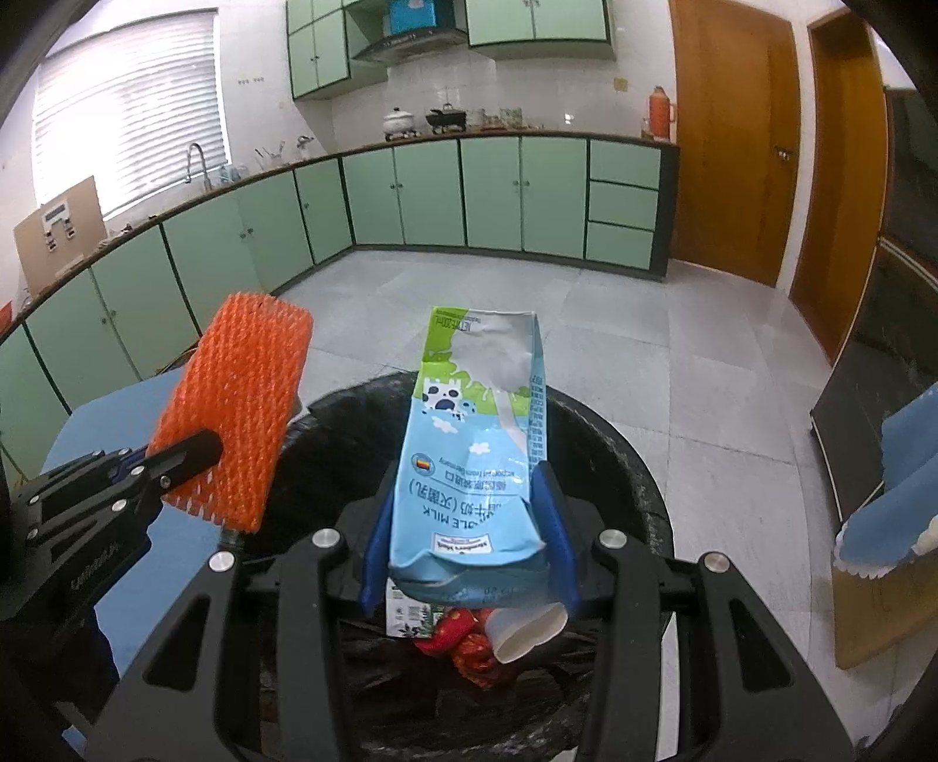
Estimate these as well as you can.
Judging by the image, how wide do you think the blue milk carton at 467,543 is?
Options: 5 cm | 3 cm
5 cm
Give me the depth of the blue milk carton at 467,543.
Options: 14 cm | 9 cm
9 cm
